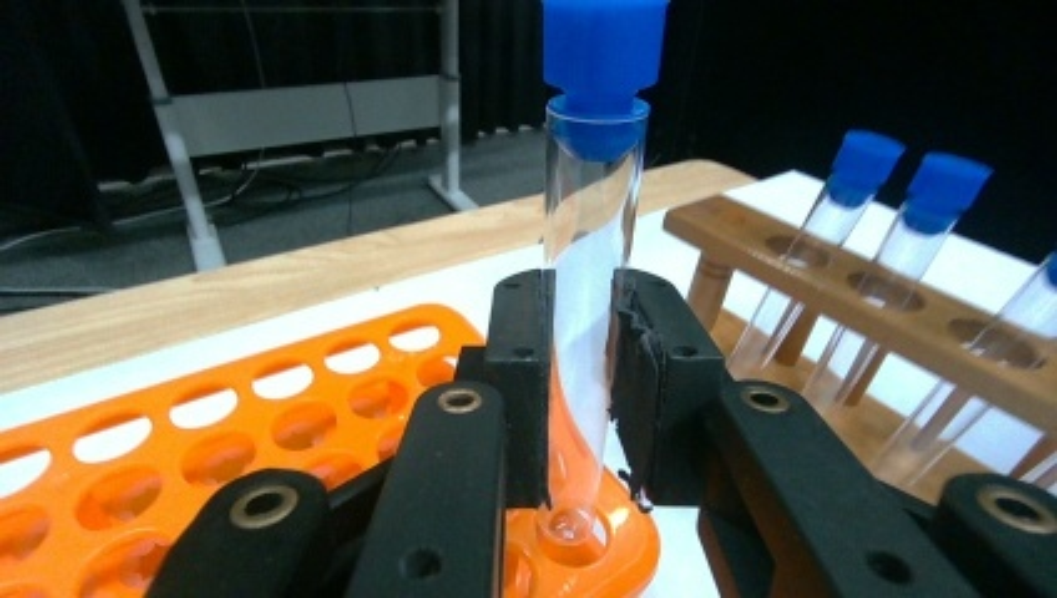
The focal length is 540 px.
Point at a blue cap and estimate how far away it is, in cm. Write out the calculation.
Pixel: (948, 180)
Edge pixels: (923, 232), (961, 157)
Size in the image = sqrt((961 - 923)^2 + (232 - 157)^2) = 84 px
True size: about 2.3 cm
Depth = focal length * true size / size in the image = 540 * 2.3 / 84 = 14.8 cm
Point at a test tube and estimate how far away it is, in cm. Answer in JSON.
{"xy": [868, 155], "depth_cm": 15.8}
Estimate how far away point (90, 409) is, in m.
0.153
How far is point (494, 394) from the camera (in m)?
0.073
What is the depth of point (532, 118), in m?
2.448
